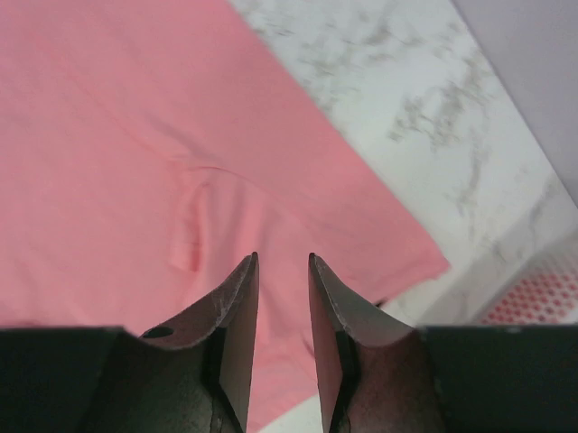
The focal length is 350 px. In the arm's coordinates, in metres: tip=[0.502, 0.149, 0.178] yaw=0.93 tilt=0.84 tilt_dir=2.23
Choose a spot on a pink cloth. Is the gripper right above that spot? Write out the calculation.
Pink cloth: at (165, 153)
Where the gripper would land: (230, 229)
Error right in the image ≈ -0.052 m
Error up in the image ≈ 0.063 m
Image right, in the arm's axes = (cos(yaw), sin(yaw)) = (cos(0.93), sin(0.93)) = (0.598, 0.802)
Image up, in the arm's axes = (-sin(yaw), cos(yaw)) = (-0.802, 0.598)
Move = error right * image right + error up * image up = -0.052 * (0.598, 0.802) + 0.063 * (-0.802, 0.598) = (-0.082, -0.004) m
New position = tip + move = (0.502, 0.149) + (-0.082, -0.004) = (0.420, 0.145) m
Distance to move = sqrt((-0.082)^2 + (-0.004)^2) = 0.082 m
Lined up (within 0.02 m)? 0.082 >= 0.02, so no
